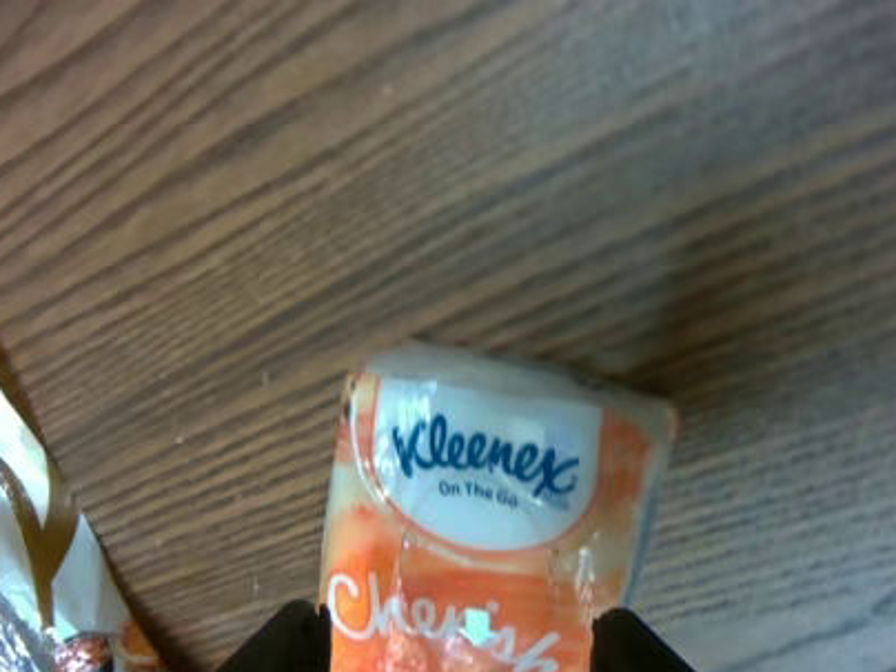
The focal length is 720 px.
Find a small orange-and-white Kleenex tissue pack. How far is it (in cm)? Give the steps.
Position in the image: (500, 457)
Endpoints: (328, 531), (620, 604)
Span in pixels = √((620 − 328)² + (604 − 531)²) = 301 px
Real span ≈ 4.8 cm
Distance = focal length × real span / span in pixels = 720 × 4.8 / 301 = 11.5 cm
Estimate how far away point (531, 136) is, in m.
0.123
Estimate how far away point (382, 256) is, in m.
0.136
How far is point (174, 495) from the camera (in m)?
0.165
